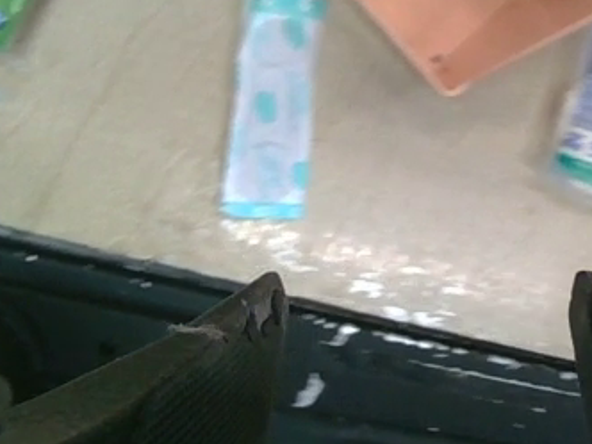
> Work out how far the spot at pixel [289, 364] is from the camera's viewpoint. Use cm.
Roughly 33.2 centimeters.
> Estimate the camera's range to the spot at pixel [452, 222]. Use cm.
Looks like 32.4 centimeters.
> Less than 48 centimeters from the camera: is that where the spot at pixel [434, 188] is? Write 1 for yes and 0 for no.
1
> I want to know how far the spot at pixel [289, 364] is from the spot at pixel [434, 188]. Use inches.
Around 3.7 inches.
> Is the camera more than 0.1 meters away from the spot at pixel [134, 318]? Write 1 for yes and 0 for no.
1
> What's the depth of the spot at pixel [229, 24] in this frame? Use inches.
The depth is 11.6 inches.
